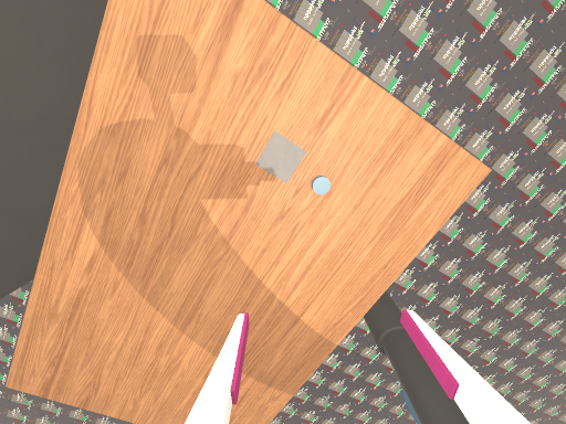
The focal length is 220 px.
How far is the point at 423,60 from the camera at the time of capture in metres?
0.956

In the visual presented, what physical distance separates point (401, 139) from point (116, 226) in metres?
0.516

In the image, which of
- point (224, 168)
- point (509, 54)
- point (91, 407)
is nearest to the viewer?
point (224, 168)

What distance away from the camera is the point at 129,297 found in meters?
0.443

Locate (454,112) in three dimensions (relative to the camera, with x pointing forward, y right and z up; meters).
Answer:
(1.031, 0.814, 0.474)

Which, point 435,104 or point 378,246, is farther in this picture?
point 435,104

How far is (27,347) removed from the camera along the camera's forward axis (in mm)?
478

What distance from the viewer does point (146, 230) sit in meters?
0.396

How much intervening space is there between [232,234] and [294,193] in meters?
0.137

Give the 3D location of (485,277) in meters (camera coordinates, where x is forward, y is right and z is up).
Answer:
(1.355, 1.262, -0.409)

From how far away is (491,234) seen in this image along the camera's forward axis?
125.6 cm

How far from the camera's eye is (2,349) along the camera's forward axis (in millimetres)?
1428

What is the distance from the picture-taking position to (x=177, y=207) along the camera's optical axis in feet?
1.257

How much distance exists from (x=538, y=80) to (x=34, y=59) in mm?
1783

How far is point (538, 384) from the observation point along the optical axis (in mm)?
1714

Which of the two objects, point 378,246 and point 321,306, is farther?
point 321,306

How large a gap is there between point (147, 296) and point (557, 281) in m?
2.241
